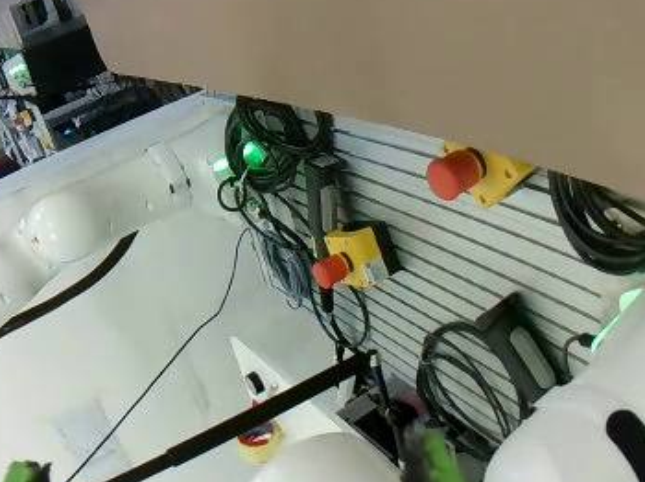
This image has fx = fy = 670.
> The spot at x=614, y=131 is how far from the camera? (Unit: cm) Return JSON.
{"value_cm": 34.5}
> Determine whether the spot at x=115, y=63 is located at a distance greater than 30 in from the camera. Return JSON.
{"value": true}
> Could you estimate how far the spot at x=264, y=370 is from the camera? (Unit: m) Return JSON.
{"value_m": 1.232}
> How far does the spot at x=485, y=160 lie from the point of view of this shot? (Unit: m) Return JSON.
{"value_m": 0.565}
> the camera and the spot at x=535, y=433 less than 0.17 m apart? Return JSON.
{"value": false}
